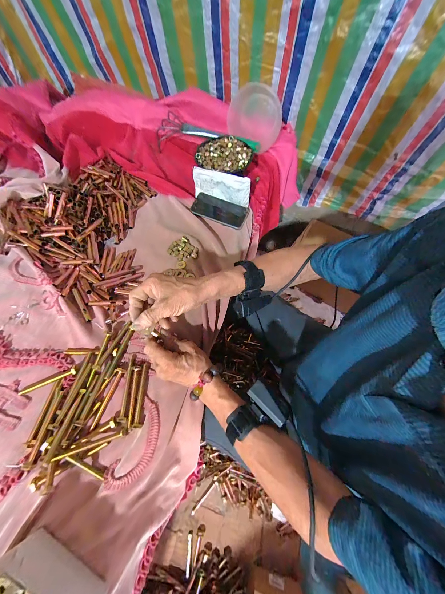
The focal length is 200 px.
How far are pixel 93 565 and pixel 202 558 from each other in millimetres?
529

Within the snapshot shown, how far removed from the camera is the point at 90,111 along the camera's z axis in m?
0.66

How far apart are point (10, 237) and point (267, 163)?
74.9cm

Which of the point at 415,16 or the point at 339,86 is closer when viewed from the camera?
the point at 415,16

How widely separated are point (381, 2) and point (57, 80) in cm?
109.4

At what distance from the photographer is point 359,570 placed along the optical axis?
0.614 ft

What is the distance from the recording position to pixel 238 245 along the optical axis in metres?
0.54

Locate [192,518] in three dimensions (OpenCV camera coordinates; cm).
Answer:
(-9.6, 70.3, 64.7)

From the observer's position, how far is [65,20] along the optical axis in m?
0.63

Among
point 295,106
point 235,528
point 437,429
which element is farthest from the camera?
point 295,106

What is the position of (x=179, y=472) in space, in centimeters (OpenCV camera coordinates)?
(-8.0, 32.4, 37.6)

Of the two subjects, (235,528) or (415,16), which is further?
(235,528)

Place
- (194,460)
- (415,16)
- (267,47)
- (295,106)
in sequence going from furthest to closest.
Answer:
(295,106) → (267,47) → (415,16) → (194,460)

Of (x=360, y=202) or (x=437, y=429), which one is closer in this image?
(x=437, y=429)

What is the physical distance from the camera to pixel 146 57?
650mm

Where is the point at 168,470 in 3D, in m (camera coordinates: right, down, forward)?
(-0.096, 0.308, 0.362)

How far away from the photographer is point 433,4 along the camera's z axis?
1.480ft

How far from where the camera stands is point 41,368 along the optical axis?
0.39 metres

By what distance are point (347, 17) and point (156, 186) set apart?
0.65 m

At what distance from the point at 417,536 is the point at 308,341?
0.38 m

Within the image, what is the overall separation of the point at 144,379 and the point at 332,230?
1128 millimetres

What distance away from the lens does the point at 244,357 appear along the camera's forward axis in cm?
70.0

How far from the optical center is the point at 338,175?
0.79 meters
